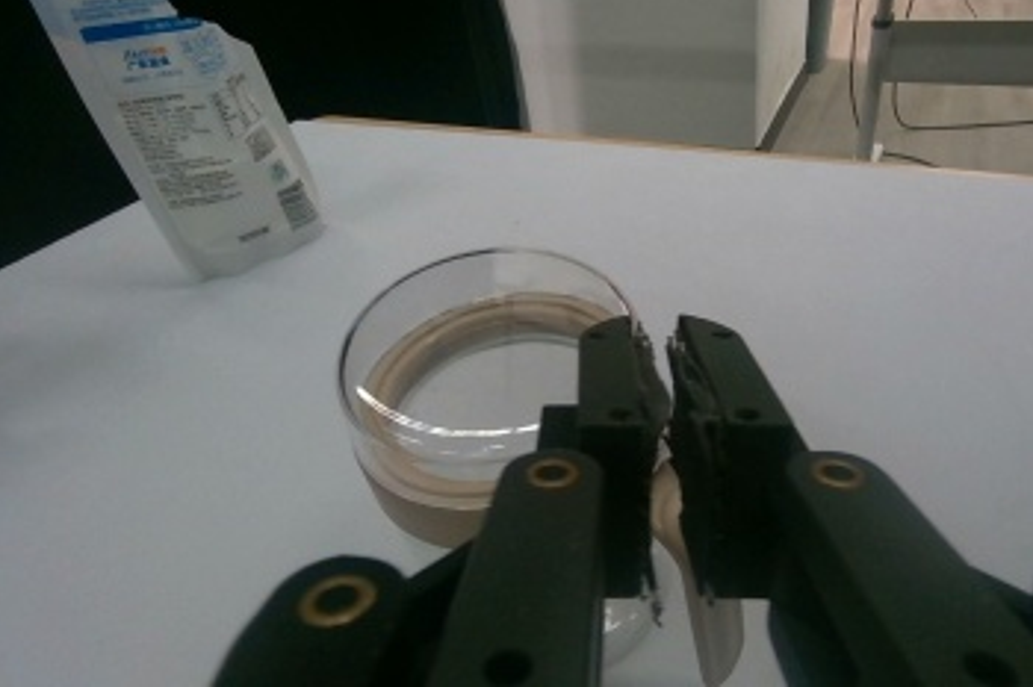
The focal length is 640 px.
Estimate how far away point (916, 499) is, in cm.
23.4
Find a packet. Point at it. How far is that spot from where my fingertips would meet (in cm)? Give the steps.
Where the fingertips would meet: pixel (651, 381), depth ≈ 11.2 cm
Packet: pixel (169, 81), depth ≈ 35.4 cm
Forward = object depth - fingertip depth = 35.4 - 11.2 = 24.2 cm
Right of the fingertips ≈ -24.9 cm
Down from the fingertips ≈ -15.0 cm
Total distance = √(forward² + right² + down²) = √(24.2² + (-24.9)² + (-15.0)²) = 37.8 cm
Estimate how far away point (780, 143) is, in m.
1.938
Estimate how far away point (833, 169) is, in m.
0.437
